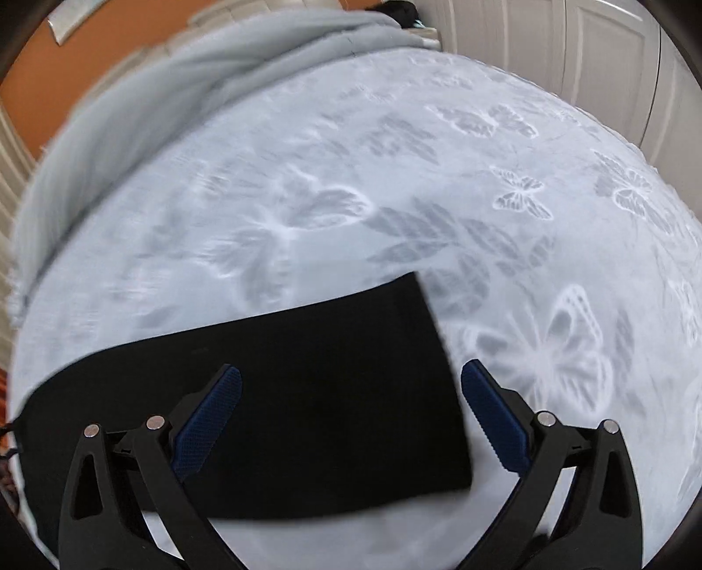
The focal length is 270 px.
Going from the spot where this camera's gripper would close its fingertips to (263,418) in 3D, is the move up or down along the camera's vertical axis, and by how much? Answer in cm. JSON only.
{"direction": "down", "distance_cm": 3.0}

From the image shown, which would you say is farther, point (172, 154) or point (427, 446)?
point (172, 154)

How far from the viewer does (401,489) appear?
9.4cm

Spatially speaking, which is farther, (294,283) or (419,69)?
(419,69)

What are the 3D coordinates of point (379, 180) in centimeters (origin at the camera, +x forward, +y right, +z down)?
(20.2, 2.3, -8.2)

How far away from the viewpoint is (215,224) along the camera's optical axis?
225 millimetres

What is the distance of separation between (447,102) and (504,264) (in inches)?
9.68

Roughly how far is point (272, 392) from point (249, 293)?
0.07 meters

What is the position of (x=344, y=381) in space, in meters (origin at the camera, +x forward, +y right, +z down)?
(0.122, -0.003, 0.045)

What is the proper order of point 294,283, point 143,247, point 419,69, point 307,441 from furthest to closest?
point 419,69
point 143,247
point 294,283
point 307,441

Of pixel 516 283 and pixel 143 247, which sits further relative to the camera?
pixel 143 247

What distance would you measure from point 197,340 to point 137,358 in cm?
6.3

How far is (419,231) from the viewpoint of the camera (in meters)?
0.17

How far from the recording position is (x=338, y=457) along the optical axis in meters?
0.10

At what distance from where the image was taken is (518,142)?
0.651 feet

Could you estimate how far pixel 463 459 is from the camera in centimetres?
9.5

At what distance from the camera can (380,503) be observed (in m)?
0.09

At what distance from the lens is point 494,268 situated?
142 mm

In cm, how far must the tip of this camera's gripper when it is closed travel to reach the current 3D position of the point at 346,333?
1.4

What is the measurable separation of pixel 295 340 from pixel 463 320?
89 millimetres

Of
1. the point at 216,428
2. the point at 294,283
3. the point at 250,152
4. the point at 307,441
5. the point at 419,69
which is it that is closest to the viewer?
the point at 216,428

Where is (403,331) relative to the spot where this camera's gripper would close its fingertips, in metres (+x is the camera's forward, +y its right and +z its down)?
(0.004, 0.026, -0.013)

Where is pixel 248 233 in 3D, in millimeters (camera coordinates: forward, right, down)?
(205, -82, -41)

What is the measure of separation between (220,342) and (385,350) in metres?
0.10

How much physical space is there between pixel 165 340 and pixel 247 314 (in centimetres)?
6.6

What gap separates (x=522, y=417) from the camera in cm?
6.5

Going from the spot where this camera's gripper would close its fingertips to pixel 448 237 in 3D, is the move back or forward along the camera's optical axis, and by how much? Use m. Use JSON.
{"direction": "forward", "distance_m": 0.031}
